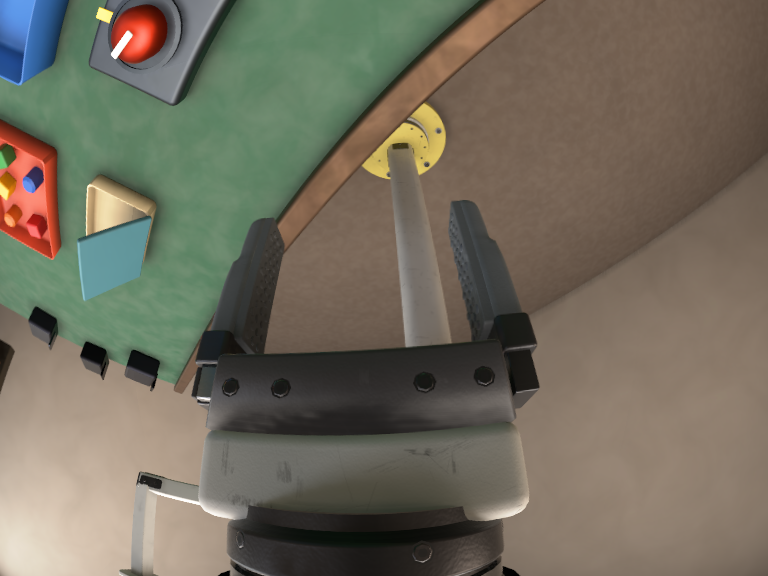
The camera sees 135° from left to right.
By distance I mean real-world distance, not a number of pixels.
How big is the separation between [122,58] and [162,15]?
0.051 meters

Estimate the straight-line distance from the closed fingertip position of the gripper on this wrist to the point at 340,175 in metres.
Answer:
0.232

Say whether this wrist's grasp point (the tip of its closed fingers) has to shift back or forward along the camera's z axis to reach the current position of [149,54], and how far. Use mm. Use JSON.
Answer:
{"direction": "forward", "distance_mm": 49}

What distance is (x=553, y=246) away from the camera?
1674 mm

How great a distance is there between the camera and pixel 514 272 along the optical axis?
1.847 metres

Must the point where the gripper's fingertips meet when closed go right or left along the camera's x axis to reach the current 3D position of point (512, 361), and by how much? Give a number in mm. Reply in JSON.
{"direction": "right", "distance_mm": 42}

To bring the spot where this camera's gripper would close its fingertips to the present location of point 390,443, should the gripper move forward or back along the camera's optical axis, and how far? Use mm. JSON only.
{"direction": "back", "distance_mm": 69}

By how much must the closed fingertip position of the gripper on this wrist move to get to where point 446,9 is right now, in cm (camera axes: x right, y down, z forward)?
(6.5, -22.4, 8.6)

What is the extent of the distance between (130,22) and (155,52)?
1.63 inches

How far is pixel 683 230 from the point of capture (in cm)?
144.2

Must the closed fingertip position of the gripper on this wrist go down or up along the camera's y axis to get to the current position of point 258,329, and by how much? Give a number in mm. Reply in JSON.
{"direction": "down", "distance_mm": 39}

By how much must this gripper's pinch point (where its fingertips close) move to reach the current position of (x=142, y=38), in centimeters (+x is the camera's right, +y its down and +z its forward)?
(-19.1, -18.0, 3.0)

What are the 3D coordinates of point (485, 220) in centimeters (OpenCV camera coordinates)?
(49.9, -33.2, 152.2)

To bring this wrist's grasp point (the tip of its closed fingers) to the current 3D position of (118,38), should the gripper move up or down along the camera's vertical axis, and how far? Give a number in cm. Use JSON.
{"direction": "up", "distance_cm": 18.5}

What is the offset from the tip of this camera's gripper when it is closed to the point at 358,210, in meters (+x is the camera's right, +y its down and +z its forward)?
(-0.108, -0.328, 1.327)

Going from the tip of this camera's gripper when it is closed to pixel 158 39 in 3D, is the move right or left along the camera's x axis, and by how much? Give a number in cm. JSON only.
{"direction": "left", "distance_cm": 18.2}

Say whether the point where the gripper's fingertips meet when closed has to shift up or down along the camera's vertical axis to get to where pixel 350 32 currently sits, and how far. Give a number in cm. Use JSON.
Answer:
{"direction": "up", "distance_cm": 20.6}

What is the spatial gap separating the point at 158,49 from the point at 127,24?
0.042 meters

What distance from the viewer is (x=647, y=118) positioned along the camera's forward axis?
996 millimetres

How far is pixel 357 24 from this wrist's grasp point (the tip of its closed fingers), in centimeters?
23.3
